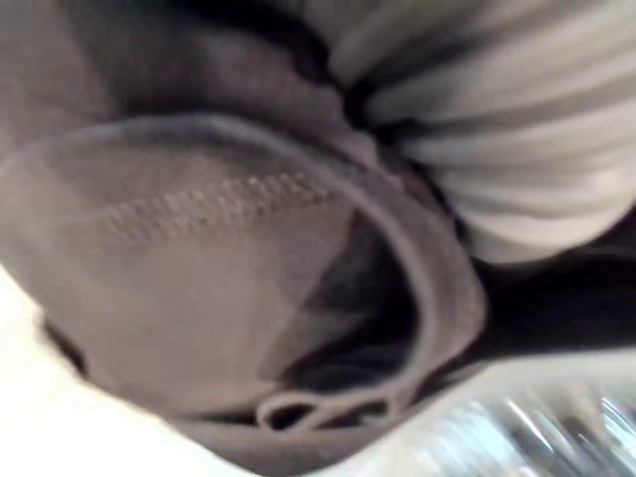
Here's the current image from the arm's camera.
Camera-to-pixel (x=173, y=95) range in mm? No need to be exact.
62 mm from the camera.
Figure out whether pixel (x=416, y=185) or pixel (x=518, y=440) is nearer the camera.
Going with pixel (x=416, y=185).
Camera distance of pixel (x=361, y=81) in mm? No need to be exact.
About 69 mm from the camera.
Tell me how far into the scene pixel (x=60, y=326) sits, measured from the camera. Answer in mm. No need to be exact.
82 mm or so.
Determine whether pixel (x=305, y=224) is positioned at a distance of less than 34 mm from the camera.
Nope
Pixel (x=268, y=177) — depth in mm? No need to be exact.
Around 67 mm.
